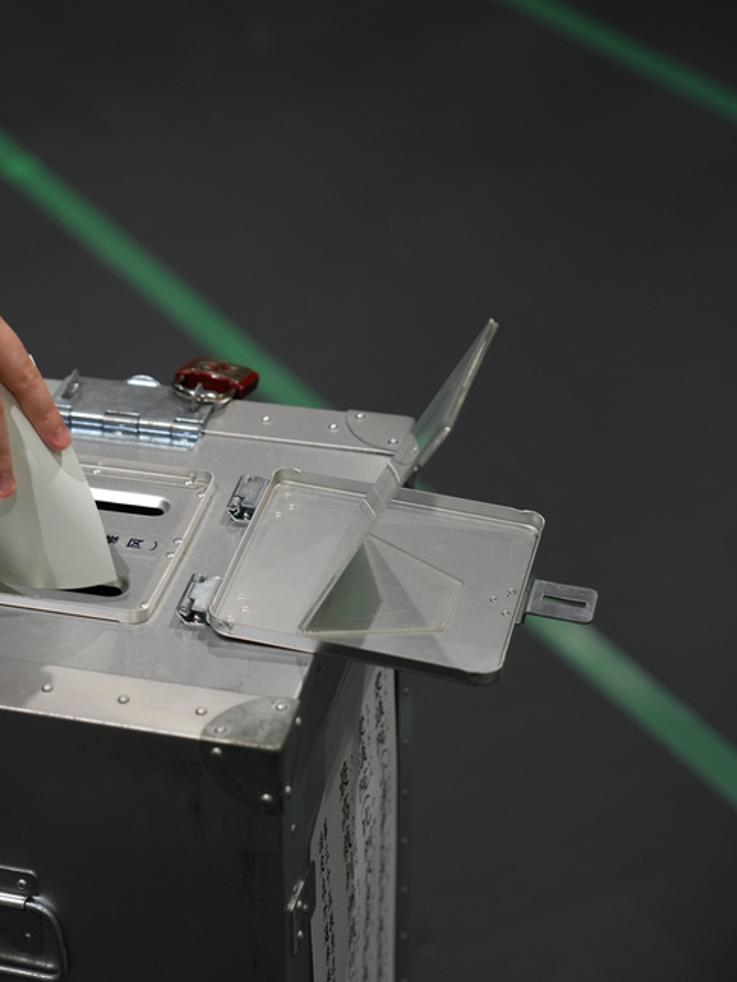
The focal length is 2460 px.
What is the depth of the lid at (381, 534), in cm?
143.0
